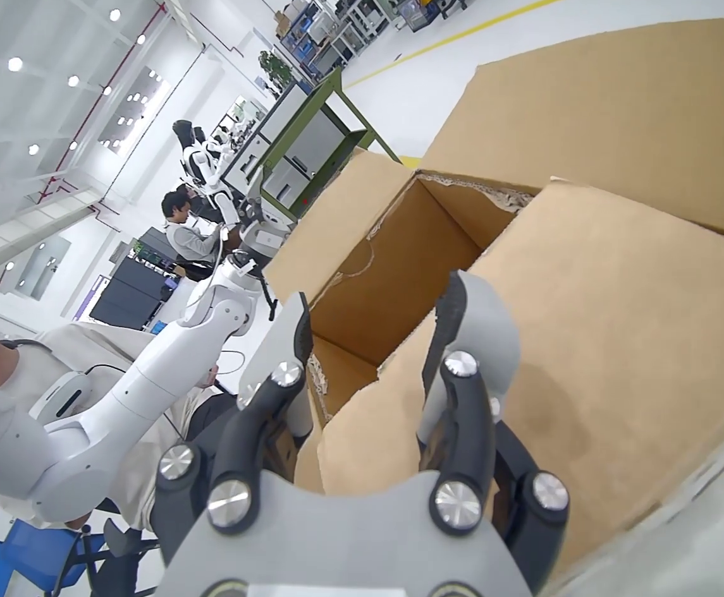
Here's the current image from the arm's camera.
the spot at (611, 97) vs the spot at (183, 244) closest:
spot at (611, 97)
distance from the spot at (611, 97) to the spot at (477, 26) (centimetres):
340
farther item, the spot at (549, 110) vs the spot at (477, 26):
spot at (477, 26)
dist the spot at (170, 430) to the spot at (165, 386) (centimetres):
50
nearer the camera, the spot at (170, 430) or the spot at (165, 386):
spot at (165, 386)
the spot at (144, 200) distance from the spot at (549, 110) (centimetres):
754
the spot at (144, 200) depth (centimetres):
589
